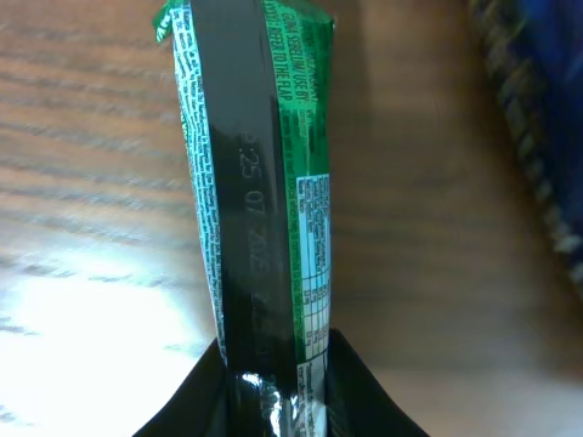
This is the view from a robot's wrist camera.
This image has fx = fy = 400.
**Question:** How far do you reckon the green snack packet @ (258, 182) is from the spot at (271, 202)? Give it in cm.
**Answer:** 0.4 centimeters

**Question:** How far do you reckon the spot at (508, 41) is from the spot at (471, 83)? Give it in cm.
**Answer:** 1.1 centimeters

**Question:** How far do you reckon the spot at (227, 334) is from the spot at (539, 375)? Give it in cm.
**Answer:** 8.6 centimeters

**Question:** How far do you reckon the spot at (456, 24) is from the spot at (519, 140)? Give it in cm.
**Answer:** 3.0 centimeters

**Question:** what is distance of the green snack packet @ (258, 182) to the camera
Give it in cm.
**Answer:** 6.7 centimeters

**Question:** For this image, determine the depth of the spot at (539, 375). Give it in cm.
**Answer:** 10.5 centimeters

